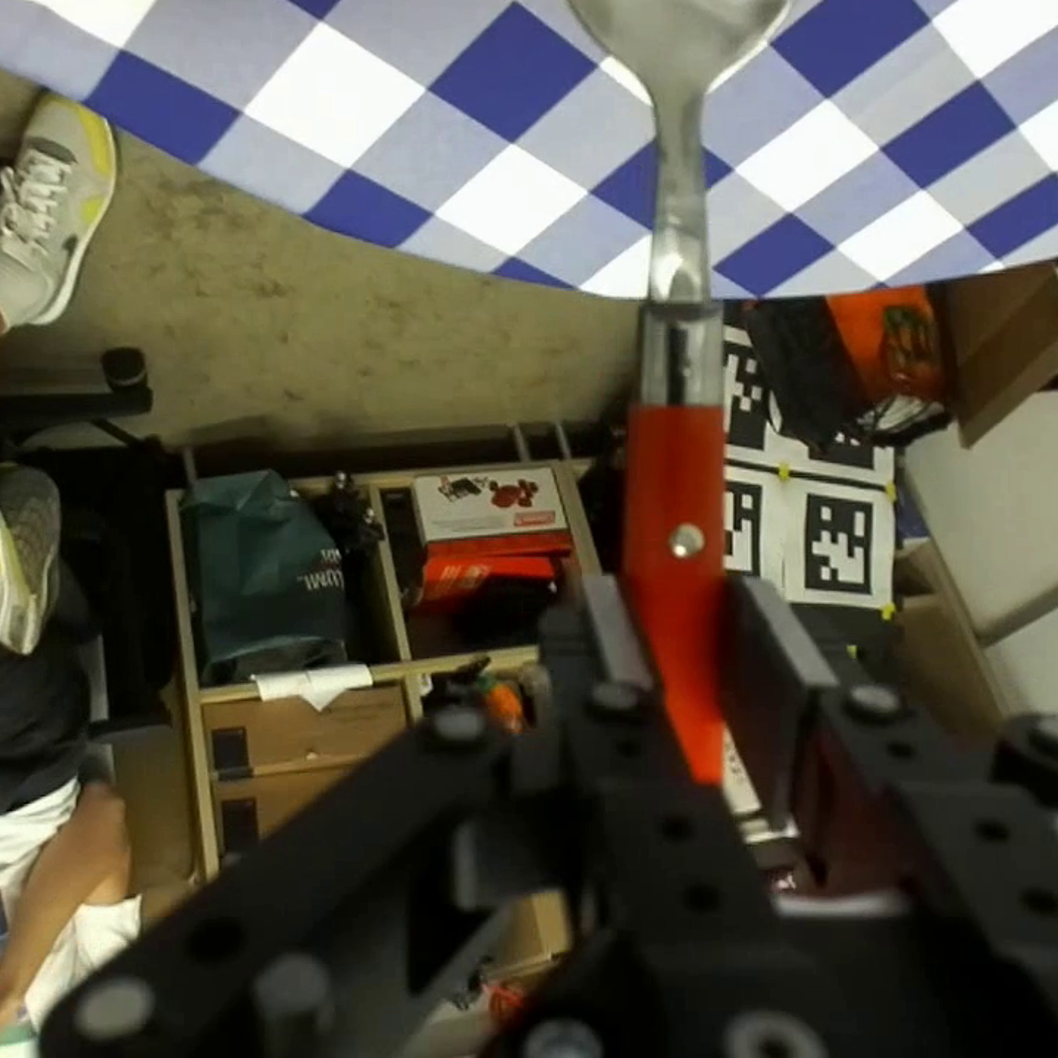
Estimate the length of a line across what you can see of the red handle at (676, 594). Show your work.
True size ~ 1.4 cm
Endpoints: (628, 594), (720, 594)
Size in the image = 720 - 628 = 92 px
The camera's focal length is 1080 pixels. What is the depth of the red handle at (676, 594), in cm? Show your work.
Depth = focal length * true size / size in the image = 1080 * 1.4 / 92 = 16.4 cm
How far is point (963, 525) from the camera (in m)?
2.170
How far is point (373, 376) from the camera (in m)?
1.753
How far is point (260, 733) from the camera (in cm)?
159.3
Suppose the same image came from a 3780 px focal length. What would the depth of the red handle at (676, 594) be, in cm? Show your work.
Depth = focal length * true size / size in the image = 3780 * 1.4 / 92 = 57.5 cm
